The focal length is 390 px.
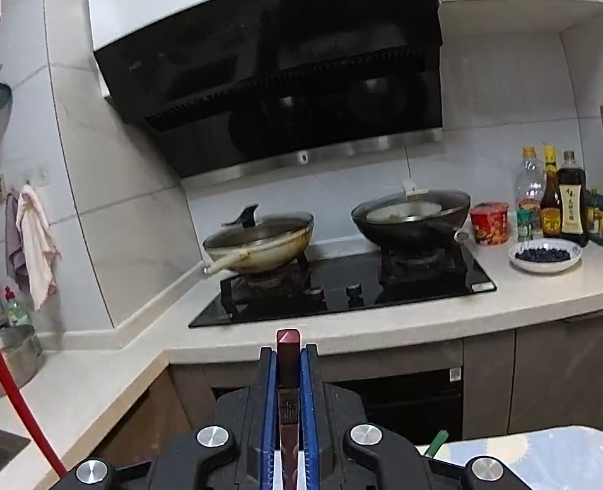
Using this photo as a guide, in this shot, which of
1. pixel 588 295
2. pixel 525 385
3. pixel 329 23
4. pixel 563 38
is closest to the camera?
pixel 588 295

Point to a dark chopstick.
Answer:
(289,470)

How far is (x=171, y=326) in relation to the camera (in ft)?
3.267

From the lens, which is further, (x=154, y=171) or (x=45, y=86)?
(x=154, y=171)

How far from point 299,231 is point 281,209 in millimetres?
337

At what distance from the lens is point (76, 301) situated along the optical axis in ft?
2.960

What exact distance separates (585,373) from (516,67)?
97.4cm

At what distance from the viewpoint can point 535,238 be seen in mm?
1033

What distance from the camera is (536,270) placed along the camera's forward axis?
0.810 metres

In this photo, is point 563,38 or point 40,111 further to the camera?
point 563,38

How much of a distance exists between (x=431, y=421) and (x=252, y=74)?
94.9 cm

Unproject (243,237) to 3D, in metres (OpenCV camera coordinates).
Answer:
(-0.152, -0.020, 1.029)

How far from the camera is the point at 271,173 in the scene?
1.320 meters

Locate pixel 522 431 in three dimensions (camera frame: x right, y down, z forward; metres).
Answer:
(0.555, 0.454, 0.777)

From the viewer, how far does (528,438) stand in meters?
0.436

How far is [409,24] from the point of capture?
796mm

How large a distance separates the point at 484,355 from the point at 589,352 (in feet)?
0.911

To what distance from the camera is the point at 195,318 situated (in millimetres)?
1004
